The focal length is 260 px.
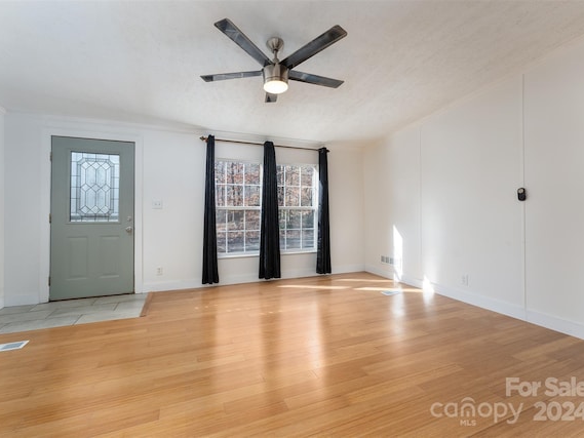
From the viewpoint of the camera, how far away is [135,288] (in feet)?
12.3

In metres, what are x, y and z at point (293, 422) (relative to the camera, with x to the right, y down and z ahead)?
(0.00, 1.10, 1.39)

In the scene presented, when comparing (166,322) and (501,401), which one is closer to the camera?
(501,401)

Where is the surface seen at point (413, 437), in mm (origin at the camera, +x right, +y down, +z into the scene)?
(603, 1094, 1303)

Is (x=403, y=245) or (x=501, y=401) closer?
(x=501, y=401)

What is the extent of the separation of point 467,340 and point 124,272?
14.0ft

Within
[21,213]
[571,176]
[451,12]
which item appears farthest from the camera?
[21,213]

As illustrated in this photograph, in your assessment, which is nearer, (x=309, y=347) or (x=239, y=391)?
(x=239, y=391)

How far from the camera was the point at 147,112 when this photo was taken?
3.34m

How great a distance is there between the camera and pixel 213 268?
4075mm

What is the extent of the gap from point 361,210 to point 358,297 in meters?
2.23

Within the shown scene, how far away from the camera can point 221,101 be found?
10.2ft

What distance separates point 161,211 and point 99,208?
81 centimetres

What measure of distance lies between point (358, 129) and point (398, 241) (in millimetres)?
2014

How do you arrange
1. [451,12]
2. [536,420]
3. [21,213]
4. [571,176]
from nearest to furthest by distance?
1. [536,420]
2. [451,12]
3. [571,176]
4. [21,213]

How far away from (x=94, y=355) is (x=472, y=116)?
15.4ft

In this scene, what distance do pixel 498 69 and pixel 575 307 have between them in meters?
2.40

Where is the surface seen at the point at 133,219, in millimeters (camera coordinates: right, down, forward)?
(-2360, 1, 3737)

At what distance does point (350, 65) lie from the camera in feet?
8.15

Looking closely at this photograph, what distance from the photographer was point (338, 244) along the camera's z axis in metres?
5.10

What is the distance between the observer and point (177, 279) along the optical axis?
3.98 metres

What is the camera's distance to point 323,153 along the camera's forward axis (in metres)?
4.86

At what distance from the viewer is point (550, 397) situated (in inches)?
64.2
